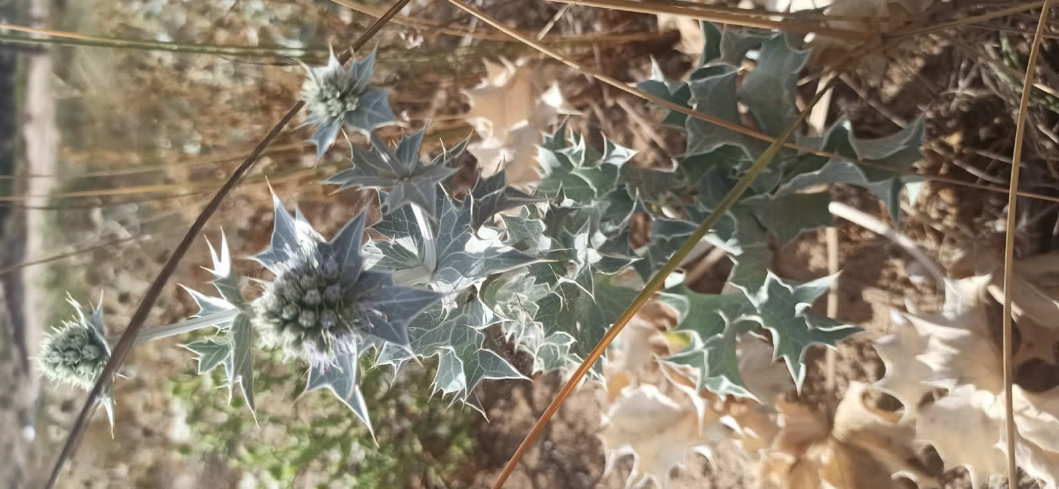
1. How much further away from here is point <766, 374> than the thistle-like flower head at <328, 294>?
Approximately 5.4 in.
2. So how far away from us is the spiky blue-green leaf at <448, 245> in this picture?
Approximately 7.6 in.
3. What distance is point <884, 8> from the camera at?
Approximately 10.1 in.
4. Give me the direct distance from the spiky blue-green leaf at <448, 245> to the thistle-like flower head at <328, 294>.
Approximately 1.9 in.
